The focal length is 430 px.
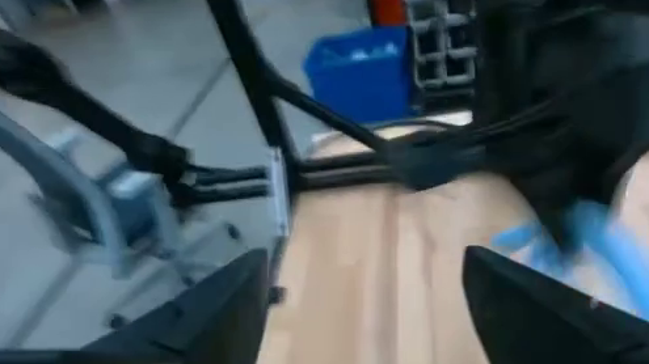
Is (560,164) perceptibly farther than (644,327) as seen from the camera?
Yes

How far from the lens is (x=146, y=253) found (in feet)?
4.53

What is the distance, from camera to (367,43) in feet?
8.06

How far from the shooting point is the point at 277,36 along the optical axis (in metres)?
4.05

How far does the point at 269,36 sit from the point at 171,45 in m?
1.33

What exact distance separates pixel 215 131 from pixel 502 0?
283.8cm

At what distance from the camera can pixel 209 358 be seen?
66 millimetres

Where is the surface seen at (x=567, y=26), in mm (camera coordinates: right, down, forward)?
(93, -60, 163)

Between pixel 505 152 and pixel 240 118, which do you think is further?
pixel 240 118

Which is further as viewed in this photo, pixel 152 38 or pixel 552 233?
pixel 152 38

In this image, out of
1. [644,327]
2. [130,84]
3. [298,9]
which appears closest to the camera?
[644,327]

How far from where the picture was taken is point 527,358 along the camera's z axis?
0.08m

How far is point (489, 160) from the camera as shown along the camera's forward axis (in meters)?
0.21

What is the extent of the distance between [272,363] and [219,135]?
245.2cm

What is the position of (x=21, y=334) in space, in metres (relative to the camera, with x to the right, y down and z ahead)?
(-1.348, 0.680, 1.852)

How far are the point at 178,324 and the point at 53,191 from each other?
1.40 m

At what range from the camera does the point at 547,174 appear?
208 millimetres

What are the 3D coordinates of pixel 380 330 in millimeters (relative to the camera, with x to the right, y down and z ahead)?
(70, 185, 524)

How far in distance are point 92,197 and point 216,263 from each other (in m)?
0.75

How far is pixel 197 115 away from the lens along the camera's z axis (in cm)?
318.2

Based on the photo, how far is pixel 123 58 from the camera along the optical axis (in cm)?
479.7

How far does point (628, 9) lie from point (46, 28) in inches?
274.47

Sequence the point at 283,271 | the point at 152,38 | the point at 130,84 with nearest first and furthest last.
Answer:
1. the point at 283,271
2. the point at 130,84
3. the point at 152,38
